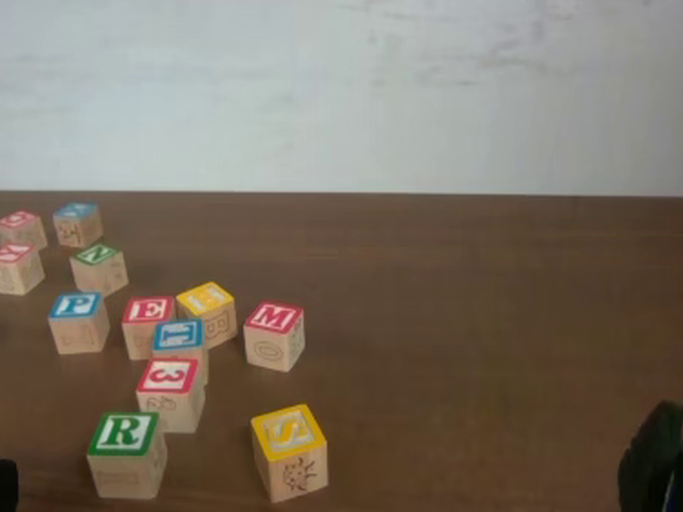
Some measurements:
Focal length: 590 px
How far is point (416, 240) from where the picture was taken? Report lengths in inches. It's roughly 21.2 in from the lens.
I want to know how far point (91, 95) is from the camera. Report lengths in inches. It's about 23.4 in away.
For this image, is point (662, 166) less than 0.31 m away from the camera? no
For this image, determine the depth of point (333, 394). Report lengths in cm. It's roughly 36.1 cm from the lens.
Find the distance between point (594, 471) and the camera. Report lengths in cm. Estimated at 31.5 cm.
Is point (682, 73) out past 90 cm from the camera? no
